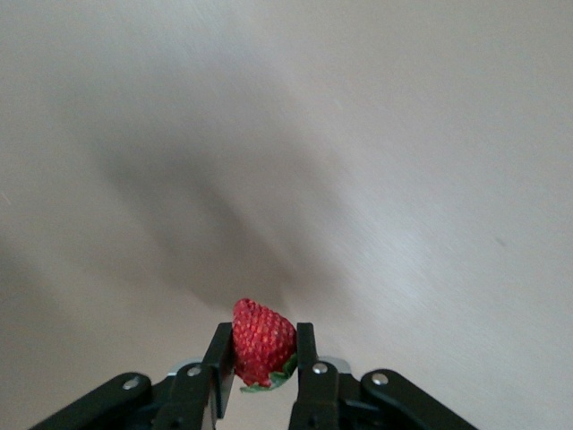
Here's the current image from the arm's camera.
How wide is the strawberry from the gripper's point of view? -> ~25 millimetres
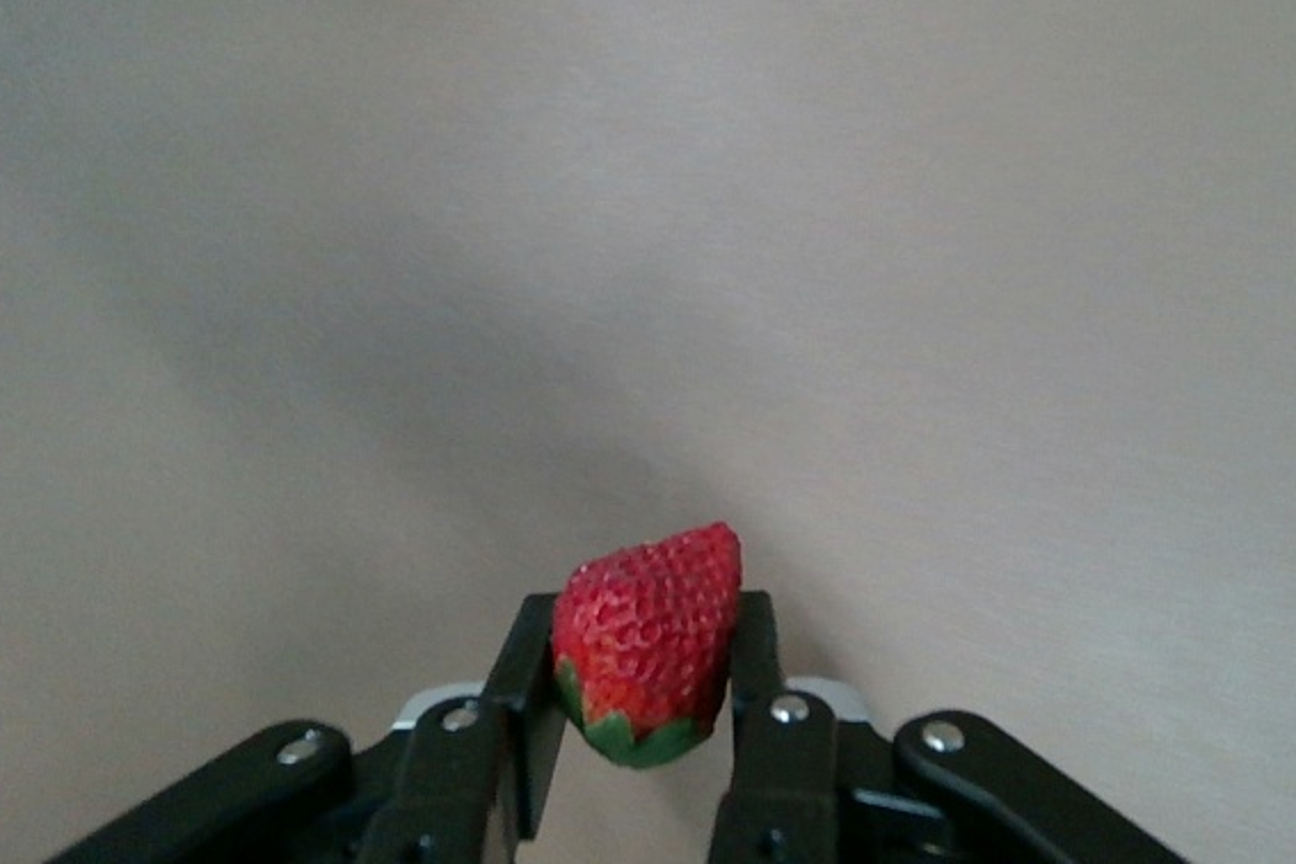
How wide is the red strawberry from the gripper's point of view? -> ~26 millimetres
